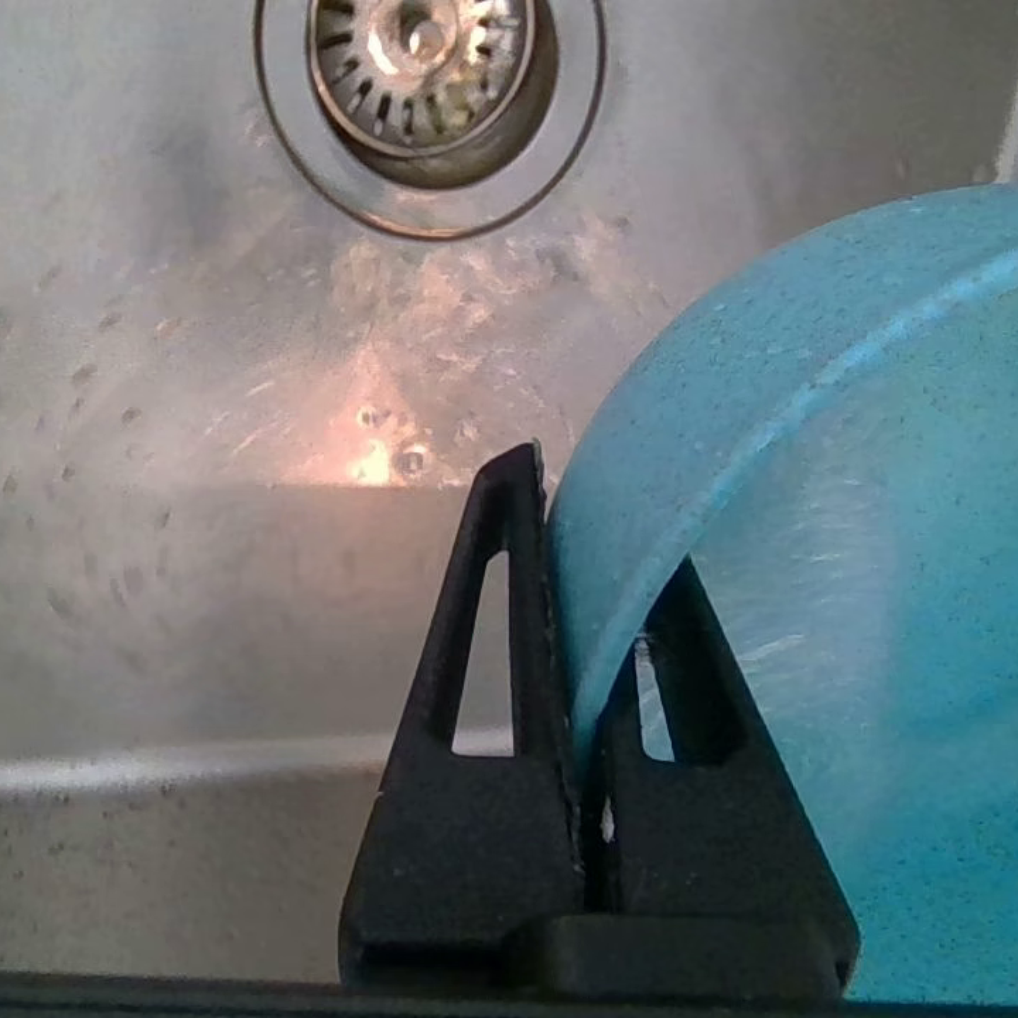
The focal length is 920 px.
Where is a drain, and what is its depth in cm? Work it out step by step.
Pixel: (431, 129)
Endpoints: (273, 118), (590, 118)
Span in pixels = 590 - 273 = 317 px
True span ≈ 11.5 cm
Depth = focal length × true span / span in pixels = 920 × 11.5 / 317 = 33.4 cm
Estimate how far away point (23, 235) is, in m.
0.297
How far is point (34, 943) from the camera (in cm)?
30.7
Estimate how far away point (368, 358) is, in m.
0.343
